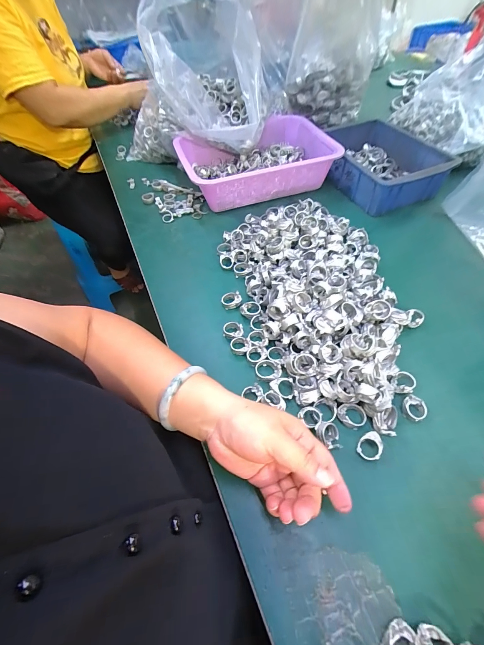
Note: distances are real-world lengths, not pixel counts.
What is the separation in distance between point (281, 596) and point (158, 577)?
133 mm

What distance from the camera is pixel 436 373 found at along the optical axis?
35.7cm

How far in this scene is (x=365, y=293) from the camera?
38.4 cm

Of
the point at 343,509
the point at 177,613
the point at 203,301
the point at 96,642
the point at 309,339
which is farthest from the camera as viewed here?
the point at 203,301

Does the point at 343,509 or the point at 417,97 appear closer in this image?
the point at 343,509

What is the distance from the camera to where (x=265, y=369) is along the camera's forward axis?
1.204 ft

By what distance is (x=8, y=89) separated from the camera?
65.4 cm

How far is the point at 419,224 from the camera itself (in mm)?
539

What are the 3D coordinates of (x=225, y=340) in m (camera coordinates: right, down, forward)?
(-0.023, 0.025, 0.396)

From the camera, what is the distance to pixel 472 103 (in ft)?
1.912

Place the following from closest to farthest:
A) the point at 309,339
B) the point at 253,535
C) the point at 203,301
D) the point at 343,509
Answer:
1. the point at 343,509
2. the point at 253,535
3. the point at 309,339
4. the point at 203,301

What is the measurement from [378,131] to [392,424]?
646mm

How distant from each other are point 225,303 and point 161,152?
0.463m

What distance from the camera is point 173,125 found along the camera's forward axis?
59.2 cm

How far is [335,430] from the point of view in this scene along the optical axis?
1.009 feet

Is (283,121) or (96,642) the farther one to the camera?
(283,121)

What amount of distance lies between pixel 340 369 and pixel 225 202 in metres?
0.392

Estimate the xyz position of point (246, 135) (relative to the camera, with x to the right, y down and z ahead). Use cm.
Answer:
(0.9, -35.8, 54.7)

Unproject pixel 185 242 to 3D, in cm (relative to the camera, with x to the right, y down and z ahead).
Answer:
(-10.6, -14.9, 53.1)

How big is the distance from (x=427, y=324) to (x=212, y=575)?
1.277 ft

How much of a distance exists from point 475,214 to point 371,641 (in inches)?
24.09

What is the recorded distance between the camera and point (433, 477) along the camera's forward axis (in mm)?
290

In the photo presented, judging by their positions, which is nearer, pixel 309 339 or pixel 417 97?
pixel 309 339
